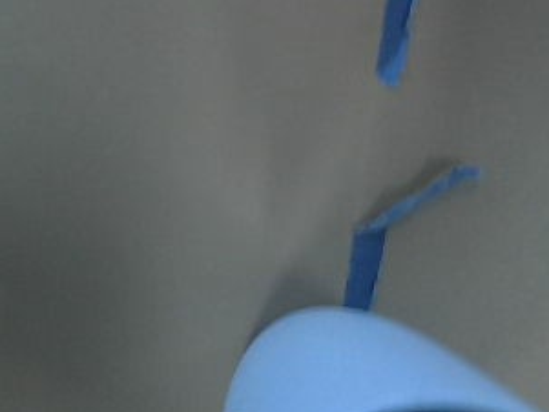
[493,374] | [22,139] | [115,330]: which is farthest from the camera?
[493,374]

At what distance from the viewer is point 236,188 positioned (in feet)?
0.994

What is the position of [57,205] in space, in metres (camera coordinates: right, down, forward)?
(-0.077, 0.000, 0.293)

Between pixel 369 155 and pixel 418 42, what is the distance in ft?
0.139

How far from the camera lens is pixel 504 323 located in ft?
1.090

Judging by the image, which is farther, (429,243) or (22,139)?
(429,243)

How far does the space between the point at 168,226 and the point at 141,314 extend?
0.034 m

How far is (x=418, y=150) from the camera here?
0.311 m

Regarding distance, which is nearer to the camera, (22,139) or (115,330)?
(22,139)

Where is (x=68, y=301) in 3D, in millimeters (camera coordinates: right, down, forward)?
(-75, 35, 301)

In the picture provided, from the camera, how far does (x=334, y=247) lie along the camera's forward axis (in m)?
0.314

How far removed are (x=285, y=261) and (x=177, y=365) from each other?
56mm

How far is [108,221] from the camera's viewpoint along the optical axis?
297 millimetres

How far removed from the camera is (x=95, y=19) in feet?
0.927

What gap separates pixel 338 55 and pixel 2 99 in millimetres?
117

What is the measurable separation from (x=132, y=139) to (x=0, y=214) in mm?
54

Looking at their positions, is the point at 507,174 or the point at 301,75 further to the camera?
the point at 507,174

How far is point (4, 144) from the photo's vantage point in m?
0.285

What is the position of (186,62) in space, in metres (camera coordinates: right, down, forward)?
(-0.030, -0.050, 0.291)

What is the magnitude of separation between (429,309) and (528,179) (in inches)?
2.32

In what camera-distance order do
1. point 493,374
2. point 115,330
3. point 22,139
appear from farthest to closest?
point 493,374, point 115,330, point 22,139

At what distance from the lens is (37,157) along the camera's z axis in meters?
0.288

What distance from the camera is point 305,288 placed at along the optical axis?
1.035ft
